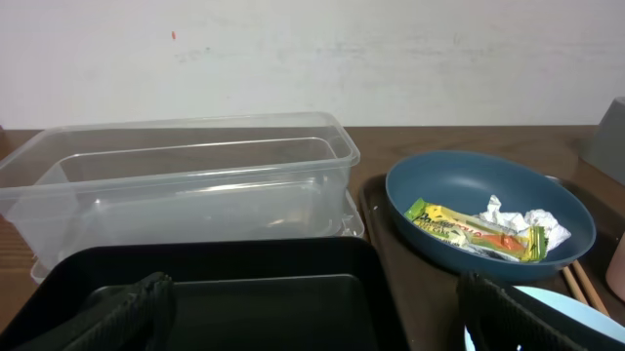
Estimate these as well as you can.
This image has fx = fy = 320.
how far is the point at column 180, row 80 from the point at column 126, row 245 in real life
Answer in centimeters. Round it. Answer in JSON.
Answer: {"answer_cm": 35}
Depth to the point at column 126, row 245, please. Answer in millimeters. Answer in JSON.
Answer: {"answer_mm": 306}
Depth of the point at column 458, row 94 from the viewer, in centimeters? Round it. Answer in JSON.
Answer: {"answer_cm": 59}
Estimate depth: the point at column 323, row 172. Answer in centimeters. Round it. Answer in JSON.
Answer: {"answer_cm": 29}
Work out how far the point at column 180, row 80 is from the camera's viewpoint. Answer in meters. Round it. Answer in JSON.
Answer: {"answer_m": 0.55}
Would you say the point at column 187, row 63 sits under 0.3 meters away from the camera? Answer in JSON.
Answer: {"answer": false}
